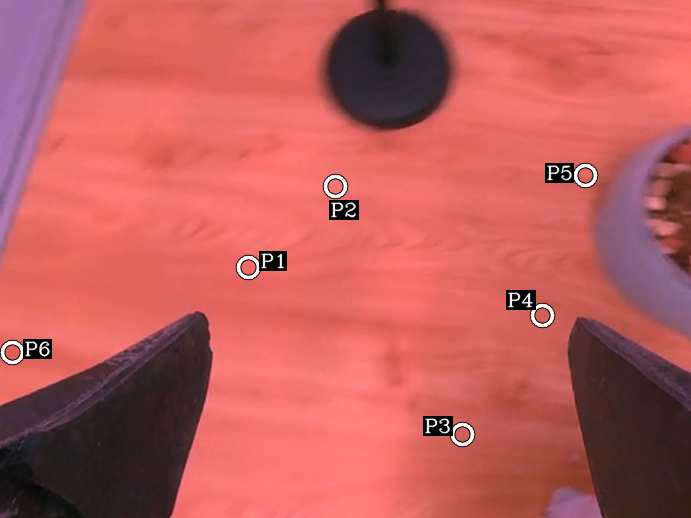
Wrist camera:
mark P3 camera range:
433 mm
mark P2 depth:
500 mm
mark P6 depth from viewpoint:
491 mm
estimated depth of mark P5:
478 mm
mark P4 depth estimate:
450 mm
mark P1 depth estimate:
489 mm
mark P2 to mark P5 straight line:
197 mm
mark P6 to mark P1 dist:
188 mm
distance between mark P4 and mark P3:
105 mm
